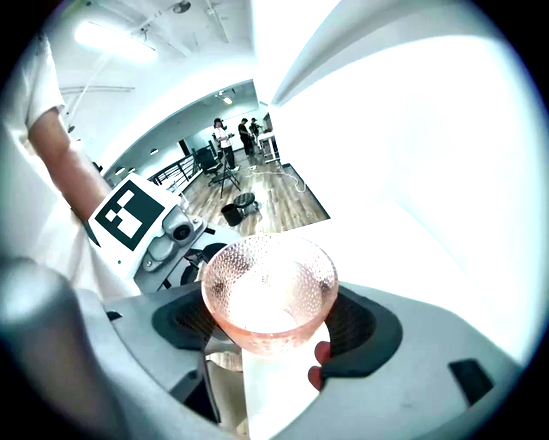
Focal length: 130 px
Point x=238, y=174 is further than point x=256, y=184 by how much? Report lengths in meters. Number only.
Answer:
0.92
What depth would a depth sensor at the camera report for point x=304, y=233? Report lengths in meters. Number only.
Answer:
0.43
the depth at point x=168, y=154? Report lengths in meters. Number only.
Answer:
4.08
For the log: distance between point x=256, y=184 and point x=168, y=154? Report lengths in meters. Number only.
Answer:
4.37
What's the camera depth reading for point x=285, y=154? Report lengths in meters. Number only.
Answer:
3.13
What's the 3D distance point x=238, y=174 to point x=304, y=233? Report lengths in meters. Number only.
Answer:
3.95
